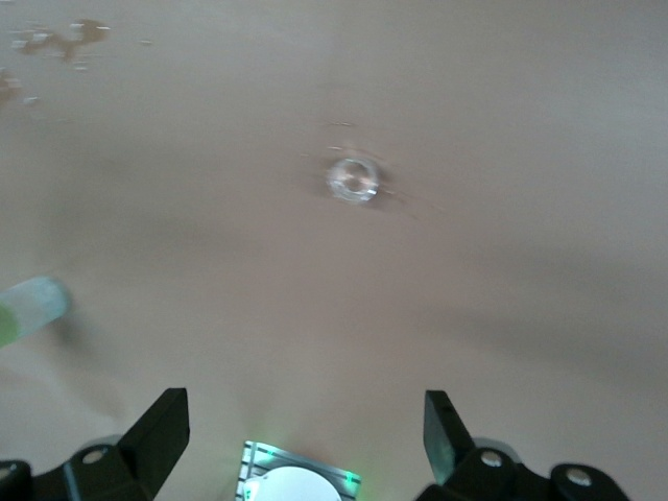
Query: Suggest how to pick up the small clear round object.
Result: Grip its sides gently
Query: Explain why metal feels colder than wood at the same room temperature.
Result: Metal conducts heat away from your skin faster than wood does.
Query: Would you say the wet spill at (57, 40) lies more than 200 mm from where the camera is? (Y/N)
Result: Y
Query: The spot at pixel (600, 384) is how far from the camera? No need to be exact.
Result: 517 mm
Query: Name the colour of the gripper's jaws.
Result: Black
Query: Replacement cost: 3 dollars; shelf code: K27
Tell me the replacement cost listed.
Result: The replacement cost is 3 dollars.
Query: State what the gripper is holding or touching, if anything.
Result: The gripper is not holding anything.
